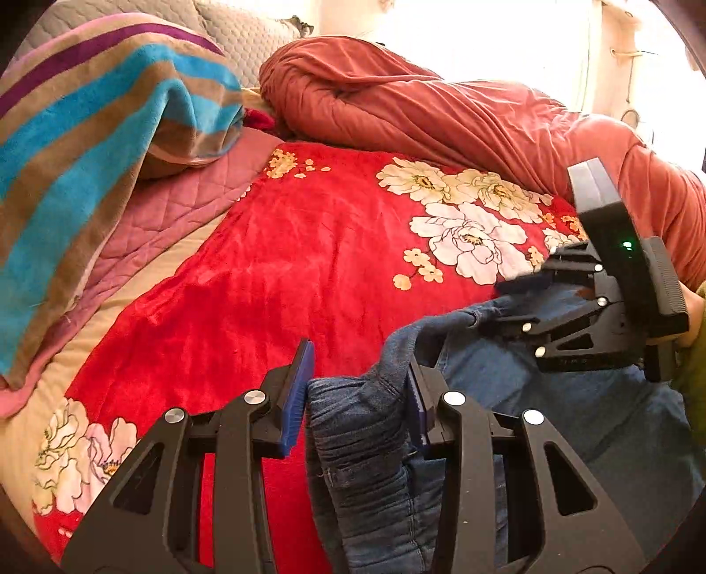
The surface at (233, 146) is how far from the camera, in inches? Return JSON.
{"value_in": 15.2}
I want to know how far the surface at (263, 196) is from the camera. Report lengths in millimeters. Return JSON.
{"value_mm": 347}
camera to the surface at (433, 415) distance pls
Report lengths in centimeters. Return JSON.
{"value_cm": 7.2}
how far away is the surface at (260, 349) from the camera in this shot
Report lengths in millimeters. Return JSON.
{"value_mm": 177}
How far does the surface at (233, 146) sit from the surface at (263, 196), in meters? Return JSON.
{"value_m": 0.141}
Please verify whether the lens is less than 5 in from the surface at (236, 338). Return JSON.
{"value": false}
